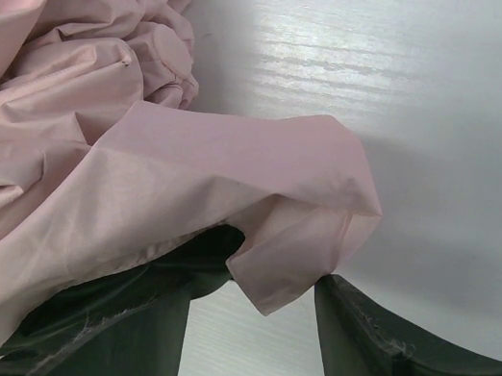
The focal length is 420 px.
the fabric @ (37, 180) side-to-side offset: Left 5.2 cm.
